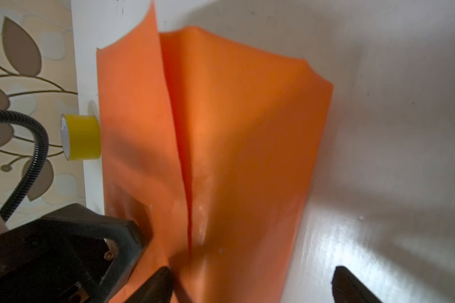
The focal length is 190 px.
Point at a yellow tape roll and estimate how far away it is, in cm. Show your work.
Location: (81, 141)
Opposite edges: (80, 115), (81, 159)
Span in the image = sqrt((81 - 80)^2 + (159 - 115)^2) = 44 px
Real span ≈ 8.4 cm
Depth = focal length * real span / span in the image = 190 * 8.4 / 44 = 36.3 cm
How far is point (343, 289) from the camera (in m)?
0.084
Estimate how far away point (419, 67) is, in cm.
8.7
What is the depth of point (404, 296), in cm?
9.9
